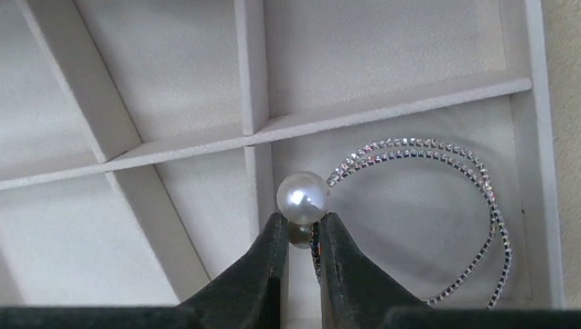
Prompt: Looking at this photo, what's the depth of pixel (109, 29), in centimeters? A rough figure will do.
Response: 17

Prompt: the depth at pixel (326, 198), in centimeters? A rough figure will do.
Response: 14

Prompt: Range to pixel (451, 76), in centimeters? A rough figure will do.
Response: 15

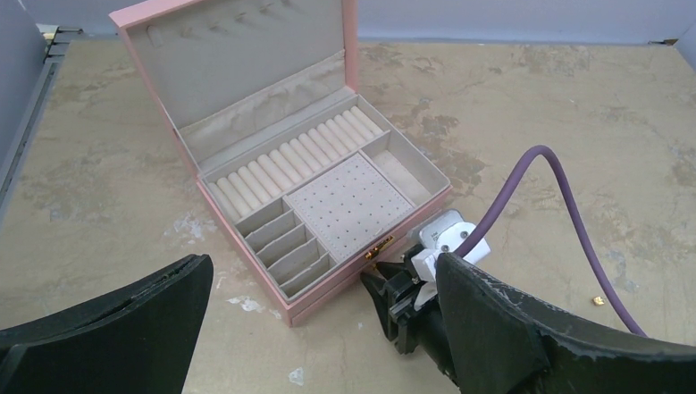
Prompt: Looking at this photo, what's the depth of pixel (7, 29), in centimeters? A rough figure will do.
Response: 54

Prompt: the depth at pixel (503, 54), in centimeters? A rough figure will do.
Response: 69

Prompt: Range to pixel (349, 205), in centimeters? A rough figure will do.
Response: 41

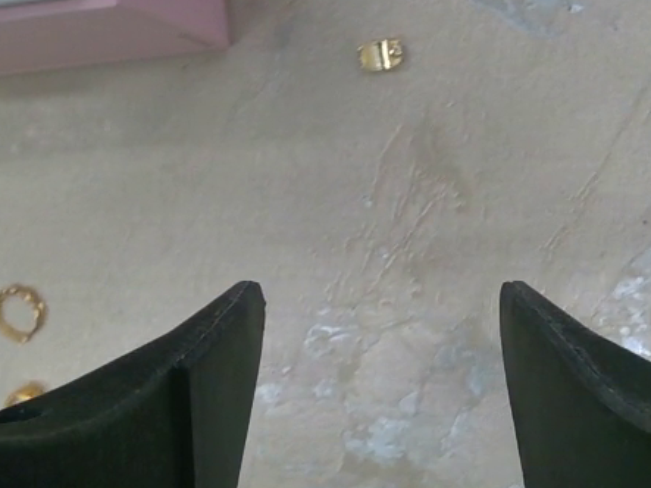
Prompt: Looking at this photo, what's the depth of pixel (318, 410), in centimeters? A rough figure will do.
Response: 24

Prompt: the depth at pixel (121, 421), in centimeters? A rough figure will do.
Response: 7

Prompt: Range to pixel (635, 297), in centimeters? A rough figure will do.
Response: 21

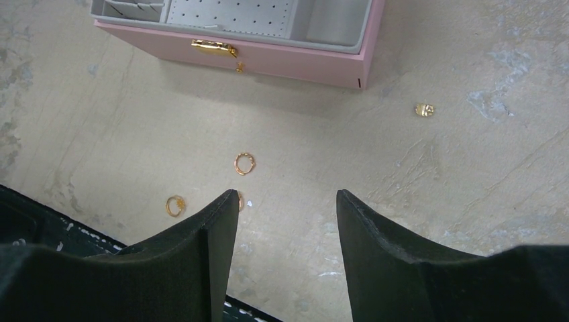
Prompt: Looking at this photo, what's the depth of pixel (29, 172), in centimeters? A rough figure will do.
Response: 37

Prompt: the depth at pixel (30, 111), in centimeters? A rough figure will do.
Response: 37

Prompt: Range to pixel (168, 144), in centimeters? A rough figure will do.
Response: 32

